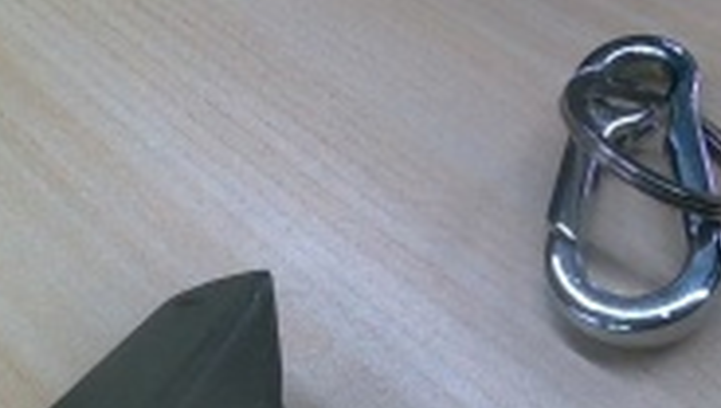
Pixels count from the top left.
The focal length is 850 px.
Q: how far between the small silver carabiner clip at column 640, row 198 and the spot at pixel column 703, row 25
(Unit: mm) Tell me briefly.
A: Straight line: 36 millimeters.
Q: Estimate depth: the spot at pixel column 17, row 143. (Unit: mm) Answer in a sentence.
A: That's 139 millimeters.
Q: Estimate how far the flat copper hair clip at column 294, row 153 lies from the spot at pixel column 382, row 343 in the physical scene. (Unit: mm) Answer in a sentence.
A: I can't tell, because I don't see any flat copper hair clip.
